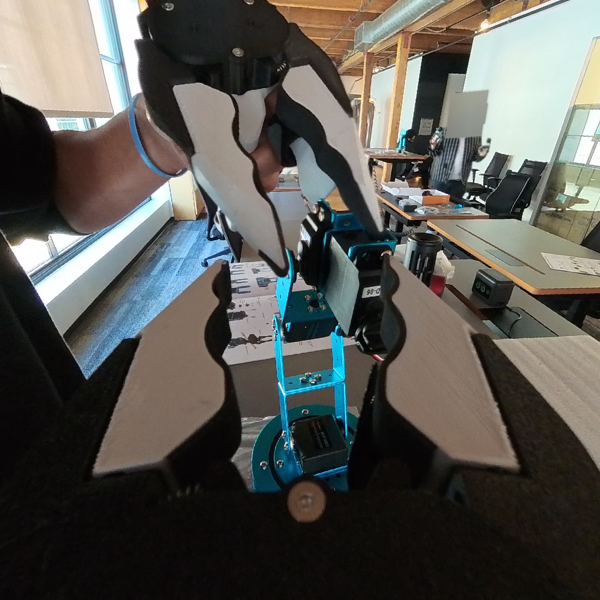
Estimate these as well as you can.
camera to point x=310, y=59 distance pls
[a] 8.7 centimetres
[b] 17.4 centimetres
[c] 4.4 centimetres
b
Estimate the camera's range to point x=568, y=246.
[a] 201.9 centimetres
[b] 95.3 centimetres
a
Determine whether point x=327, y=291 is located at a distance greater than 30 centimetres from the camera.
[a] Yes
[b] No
b
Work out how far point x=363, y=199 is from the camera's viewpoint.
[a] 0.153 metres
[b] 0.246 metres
a
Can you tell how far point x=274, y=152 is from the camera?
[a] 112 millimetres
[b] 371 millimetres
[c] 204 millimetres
c
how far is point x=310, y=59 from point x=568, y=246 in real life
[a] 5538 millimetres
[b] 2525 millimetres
b
